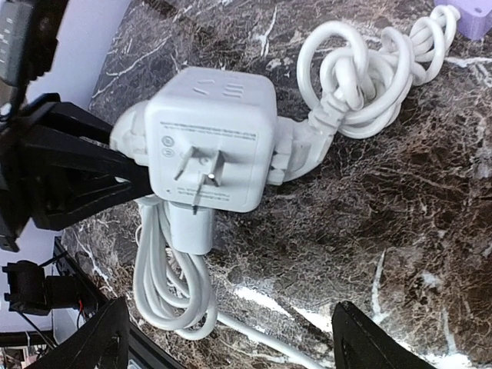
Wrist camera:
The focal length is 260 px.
1. After swapping the round white stub at (121,137) with the socket at (211,115), is the round white stub at (121,137) on the left or right side of the socket at (211,115), as seen by the camera?
right
2. If the photo were rotated 180 degrees, which side of the socket at (211,115) would the round white stub at (121,137) be on, right or left?
right
